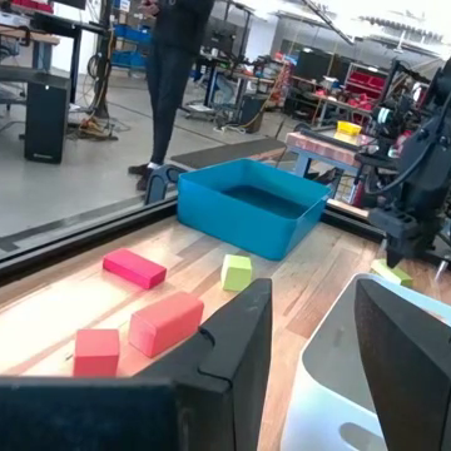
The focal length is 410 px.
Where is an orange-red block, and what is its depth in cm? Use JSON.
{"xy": [164, 323], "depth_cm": 33.8}
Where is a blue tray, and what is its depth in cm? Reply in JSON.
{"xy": [234, 211], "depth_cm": 55.7}
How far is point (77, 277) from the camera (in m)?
0.407
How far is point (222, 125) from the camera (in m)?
4.714
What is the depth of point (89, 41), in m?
3.859
